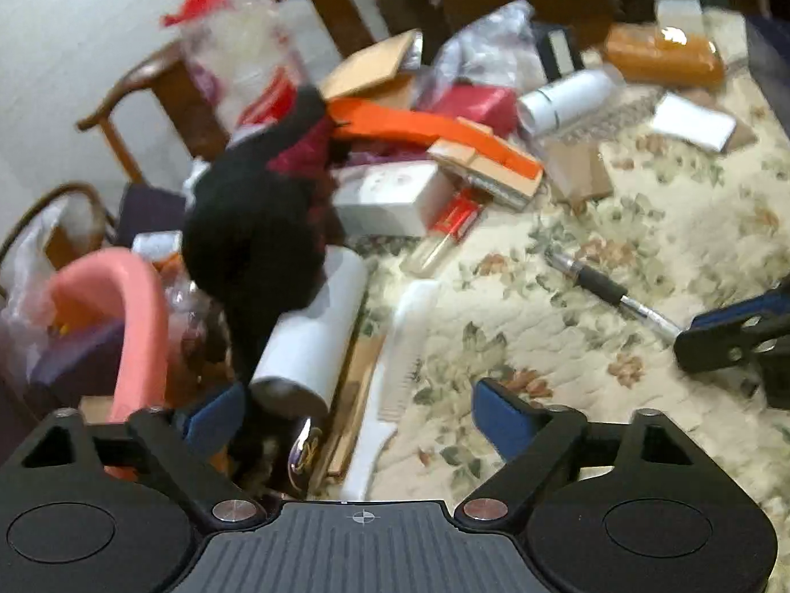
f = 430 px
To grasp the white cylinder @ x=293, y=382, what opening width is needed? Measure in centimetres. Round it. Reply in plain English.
Probably around 4 cm.
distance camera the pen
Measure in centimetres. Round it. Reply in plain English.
The depth is 21 cm.
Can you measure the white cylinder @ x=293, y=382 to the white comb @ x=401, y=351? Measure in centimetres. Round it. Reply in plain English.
They're about 7 cm apart.
